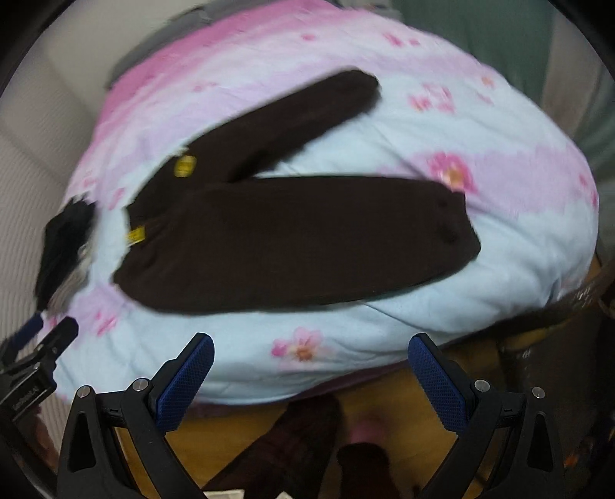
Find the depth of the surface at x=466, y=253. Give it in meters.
0.221

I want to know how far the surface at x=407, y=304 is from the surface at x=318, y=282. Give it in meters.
0.095

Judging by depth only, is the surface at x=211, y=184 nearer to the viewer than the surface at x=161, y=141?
yes

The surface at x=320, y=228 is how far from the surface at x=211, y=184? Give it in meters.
0.182

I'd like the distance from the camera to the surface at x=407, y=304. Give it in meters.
0.228

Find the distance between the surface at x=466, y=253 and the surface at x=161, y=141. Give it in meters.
0.668

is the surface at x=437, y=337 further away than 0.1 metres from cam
yes

